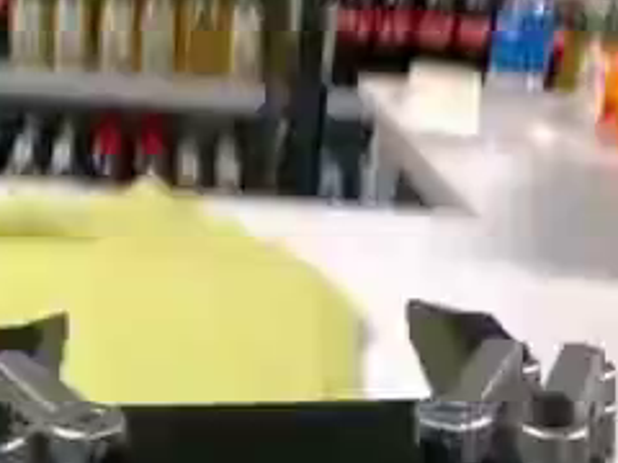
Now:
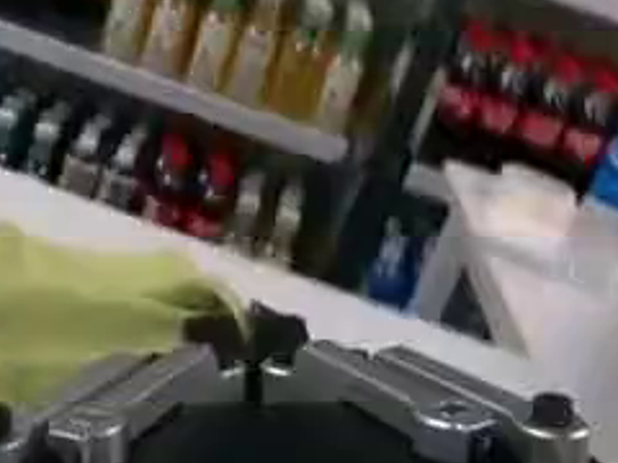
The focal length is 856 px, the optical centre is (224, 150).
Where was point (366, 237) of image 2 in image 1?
[304, 170]
